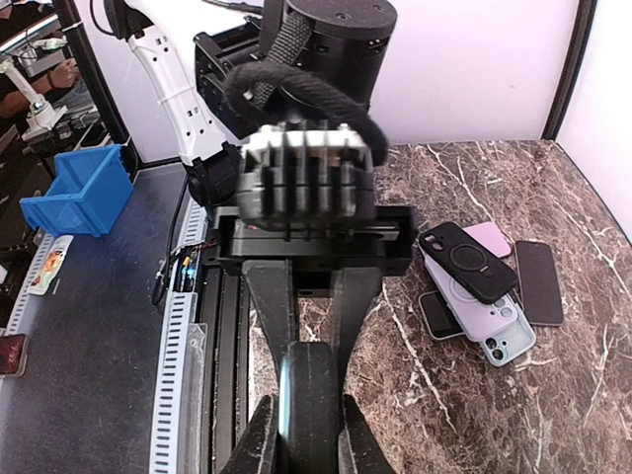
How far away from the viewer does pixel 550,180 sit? 0.564 m
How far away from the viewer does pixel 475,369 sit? 0.367 m
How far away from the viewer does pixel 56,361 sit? 0.413 m
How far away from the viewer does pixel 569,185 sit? 0.550 m
